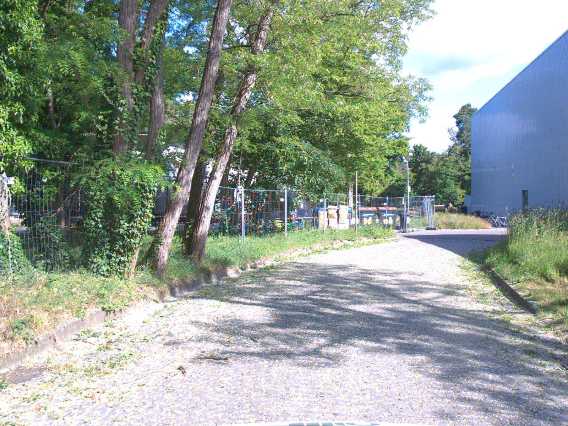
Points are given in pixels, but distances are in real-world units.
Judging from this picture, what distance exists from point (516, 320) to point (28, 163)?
691 centimetres

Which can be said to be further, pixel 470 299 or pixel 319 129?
pixel 319 129

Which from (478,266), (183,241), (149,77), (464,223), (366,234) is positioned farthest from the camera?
(464,223)

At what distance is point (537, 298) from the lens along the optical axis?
8.95 metres

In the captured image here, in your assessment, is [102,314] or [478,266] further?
[478,266]

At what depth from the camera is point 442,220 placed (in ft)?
127

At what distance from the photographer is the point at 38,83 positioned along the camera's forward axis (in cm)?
695

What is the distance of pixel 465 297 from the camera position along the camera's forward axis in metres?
9.56

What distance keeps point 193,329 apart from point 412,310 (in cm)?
321

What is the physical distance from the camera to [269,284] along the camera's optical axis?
11071mm

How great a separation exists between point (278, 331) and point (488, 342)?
8.06 feet

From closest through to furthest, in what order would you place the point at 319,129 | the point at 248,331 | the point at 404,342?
the point at 404,342
the point at 248,331
the point at 319,129

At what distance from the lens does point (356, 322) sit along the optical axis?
24.2ft

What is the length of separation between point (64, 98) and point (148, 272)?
9.11 metres

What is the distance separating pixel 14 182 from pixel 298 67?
197 inches

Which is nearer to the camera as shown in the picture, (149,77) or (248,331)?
(248,331)

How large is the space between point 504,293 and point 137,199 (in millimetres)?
6472

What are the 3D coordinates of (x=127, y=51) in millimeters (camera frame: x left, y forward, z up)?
(2231, 8270, 2201)

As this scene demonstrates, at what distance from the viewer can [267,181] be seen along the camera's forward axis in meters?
22.0

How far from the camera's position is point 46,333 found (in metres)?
6.60

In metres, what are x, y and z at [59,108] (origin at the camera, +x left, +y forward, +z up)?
(7.26, 18.80, 3.24)

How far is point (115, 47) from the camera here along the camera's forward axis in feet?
24.7

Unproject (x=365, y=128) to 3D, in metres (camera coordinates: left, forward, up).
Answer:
(-4.80, 33.48, 4.72)
